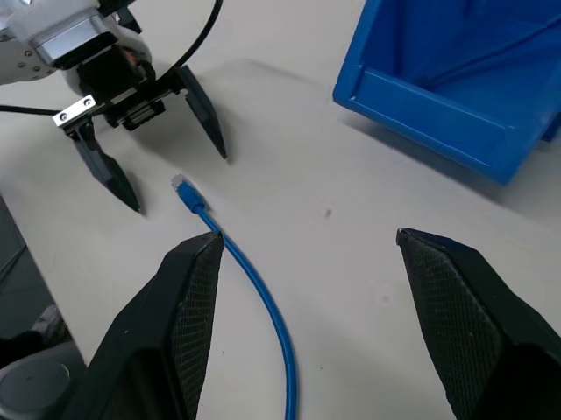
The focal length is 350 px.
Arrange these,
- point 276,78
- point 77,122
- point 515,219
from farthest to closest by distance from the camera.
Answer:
point 276,78, point 77,122, point 515,219

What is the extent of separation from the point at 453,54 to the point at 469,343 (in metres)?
0.263

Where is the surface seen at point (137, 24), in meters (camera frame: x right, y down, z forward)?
(-0.110, -0.147, 0.271)

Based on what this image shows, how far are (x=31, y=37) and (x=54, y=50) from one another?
1.2cm

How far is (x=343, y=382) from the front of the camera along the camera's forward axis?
16.9cm

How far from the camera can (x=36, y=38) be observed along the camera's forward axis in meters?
0.184

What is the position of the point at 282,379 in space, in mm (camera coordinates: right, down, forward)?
(3, 89, 179)

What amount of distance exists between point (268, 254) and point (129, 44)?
0.177 metres

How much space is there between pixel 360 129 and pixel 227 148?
0.105m

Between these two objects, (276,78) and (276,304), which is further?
(276,78)

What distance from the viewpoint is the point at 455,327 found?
0.071 meters

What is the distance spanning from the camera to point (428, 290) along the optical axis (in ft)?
0.275

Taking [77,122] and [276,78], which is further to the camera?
[276,78]

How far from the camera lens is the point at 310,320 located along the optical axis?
192mm

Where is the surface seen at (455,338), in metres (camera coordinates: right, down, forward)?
(0.037, 0.027, 0.071)

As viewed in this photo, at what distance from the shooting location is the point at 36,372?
32.9 cm

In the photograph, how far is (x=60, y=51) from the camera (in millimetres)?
188

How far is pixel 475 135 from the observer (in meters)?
0.186

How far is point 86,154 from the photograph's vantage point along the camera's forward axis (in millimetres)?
253

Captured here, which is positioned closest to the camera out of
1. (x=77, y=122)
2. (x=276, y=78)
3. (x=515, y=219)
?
(x=515, y=219)

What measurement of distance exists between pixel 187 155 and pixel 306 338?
17.5 centimetres

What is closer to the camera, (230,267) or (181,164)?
(230,267)

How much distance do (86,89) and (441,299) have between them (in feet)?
0.832
